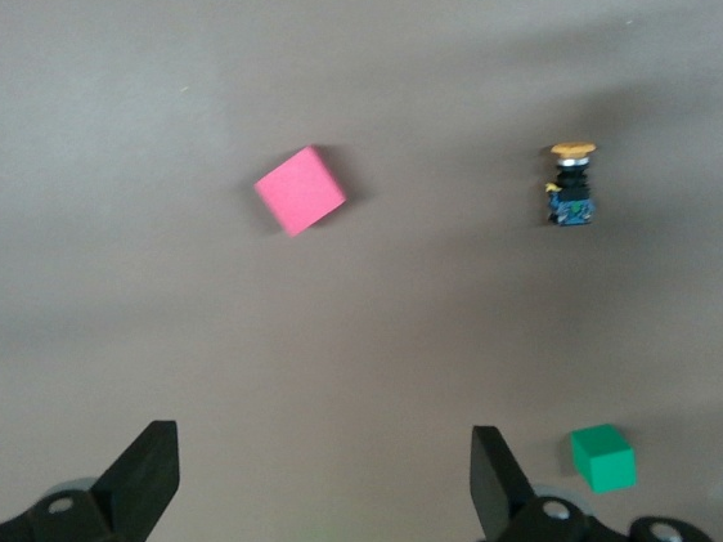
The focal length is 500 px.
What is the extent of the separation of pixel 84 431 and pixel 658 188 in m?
0.69

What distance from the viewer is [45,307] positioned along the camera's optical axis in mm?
528

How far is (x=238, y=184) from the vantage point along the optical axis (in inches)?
19.76

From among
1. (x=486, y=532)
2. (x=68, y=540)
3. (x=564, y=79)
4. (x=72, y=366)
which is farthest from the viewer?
(x=72, y=366)

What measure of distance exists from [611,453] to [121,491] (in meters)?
0.57

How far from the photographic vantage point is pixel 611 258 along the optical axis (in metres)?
0.54

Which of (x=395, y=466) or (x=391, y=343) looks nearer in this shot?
(x=391, y=343)

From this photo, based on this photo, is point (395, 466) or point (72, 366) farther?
point (395, 466)

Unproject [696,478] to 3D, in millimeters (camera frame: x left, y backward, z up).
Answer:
(-421, -629, -260)

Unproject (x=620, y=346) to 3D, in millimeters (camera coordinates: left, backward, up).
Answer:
(-297, -573, -87)

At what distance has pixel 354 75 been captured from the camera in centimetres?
47.8

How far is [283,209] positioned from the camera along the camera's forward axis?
0.45 metres

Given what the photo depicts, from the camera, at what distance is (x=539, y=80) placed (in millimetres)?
487

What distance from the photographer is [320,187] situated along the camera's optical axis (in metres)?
0.45

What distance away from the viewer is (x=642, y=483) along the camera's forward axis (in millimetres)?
627

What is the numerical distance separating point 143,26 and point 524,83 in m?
0.37

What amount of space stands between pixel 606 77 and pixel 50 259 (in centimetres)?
59.6

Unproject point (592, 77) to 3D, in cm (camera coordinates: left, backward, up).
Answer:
(-22.8, -48.9, 19.1)

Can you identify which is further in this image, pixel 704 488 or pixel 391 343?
pixel 704 488

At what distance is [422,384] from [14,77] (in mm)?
520

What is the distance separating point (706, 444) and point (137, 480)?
0.71m

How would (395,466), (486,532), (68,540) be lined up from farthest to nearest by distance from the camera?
(395,466), (486,532), (68,540)

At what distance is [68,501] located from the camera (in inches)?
4.11
